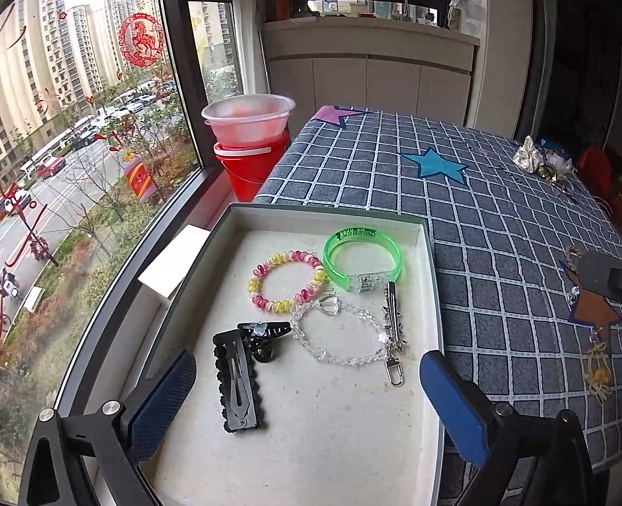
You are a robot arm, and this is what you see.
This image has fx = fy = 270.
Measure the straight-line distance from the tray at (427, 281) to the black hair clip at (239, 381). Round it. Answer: 17 cm
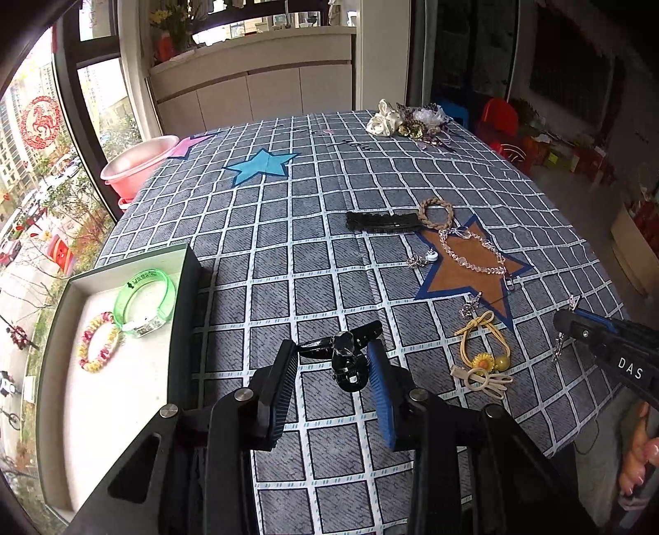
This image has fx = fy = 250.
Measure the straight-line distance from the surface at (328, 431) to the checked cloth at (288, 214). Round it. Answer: 23 cm
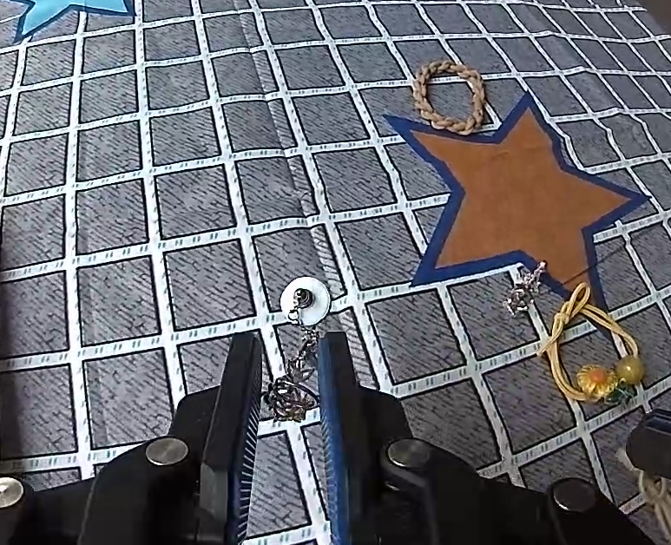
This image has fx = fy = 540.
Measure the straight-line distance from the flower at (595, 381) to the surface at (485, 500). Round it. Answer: 16 cm
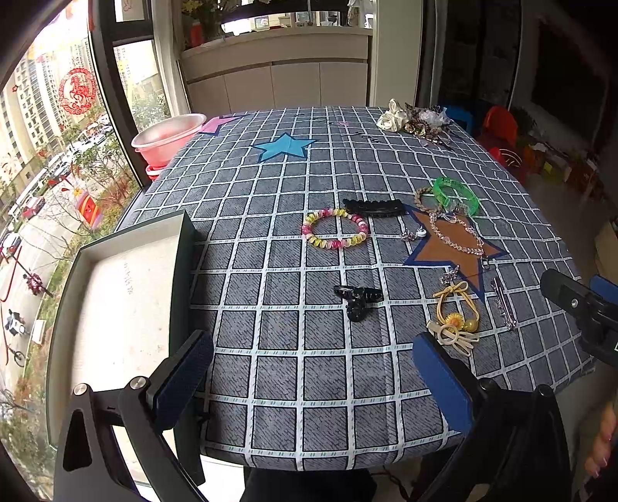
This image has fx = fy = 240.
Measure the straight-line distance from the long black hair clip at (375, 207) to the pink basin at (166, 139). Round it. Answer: 97 cm
